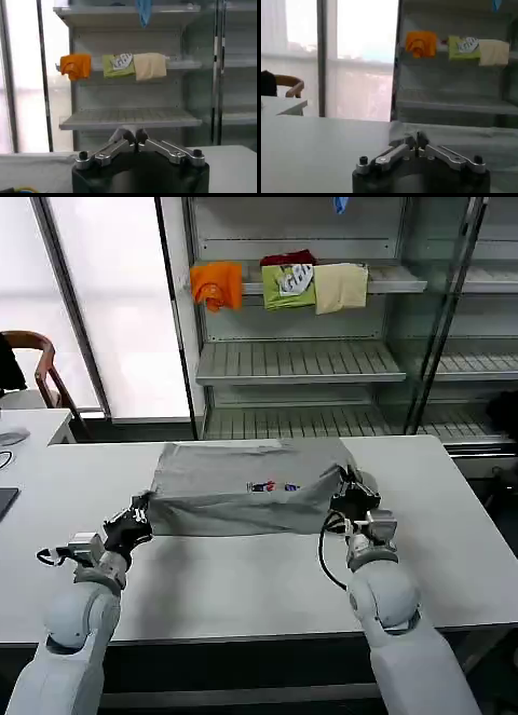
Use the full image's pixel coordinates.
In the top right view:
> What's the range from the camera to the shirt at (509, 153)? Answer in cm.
38.5 centimeters
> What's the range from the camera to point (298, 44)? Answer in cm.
168.5 centimeters
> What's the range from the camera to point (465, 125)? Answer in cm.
143.9 centimeters
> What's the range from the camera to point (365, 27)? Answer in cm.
158.1 centimeters
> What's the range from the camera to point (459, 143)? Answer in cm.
42.0 centimeters
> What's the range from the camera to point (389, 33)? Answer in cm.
155.7 centimeters
